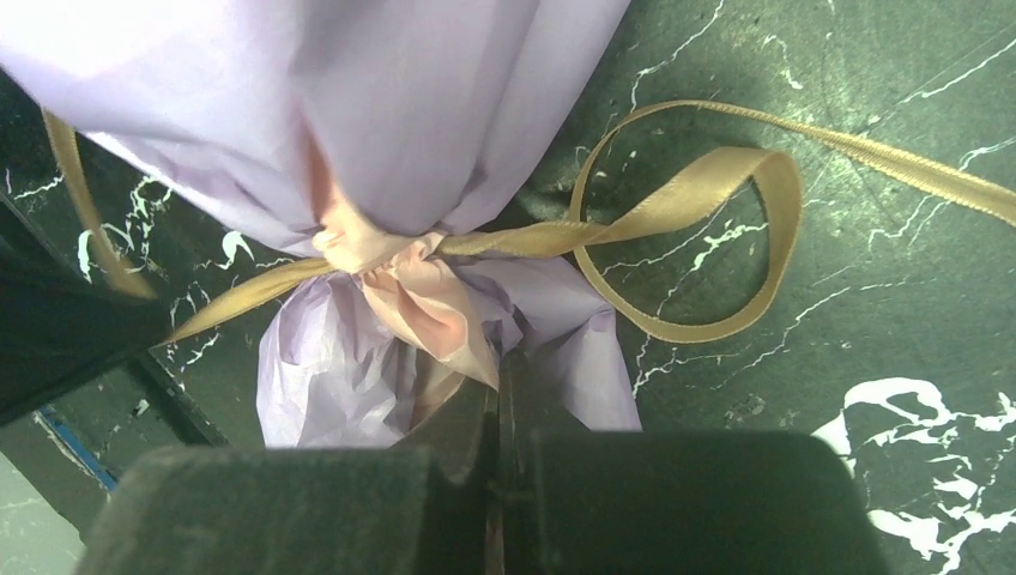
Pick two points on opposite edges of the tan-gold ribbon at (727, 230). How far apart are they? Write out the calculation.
Actual span ≈ 5.8 cm
Edge pixels: (699, 342), (758, 112)
Span in pixels = √((758 - 699)² + (342 - 112)²) = 237 px
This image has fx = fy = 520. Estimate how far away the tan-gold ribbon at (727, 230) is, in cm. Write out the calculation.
Depth = focal length · actual span / span in pixels = 520 · 5.8 / 237 = 12.7 cm
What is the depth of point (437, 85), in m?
0.080
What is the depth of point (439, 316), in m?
0.109
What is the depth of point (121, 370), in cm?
23.2
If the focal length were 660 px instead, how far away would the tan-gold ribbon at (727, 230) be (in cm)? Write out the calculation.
Depth = focal length · actual span / span in pixels = 660 · 5.8 / 237 = 16.2 cm
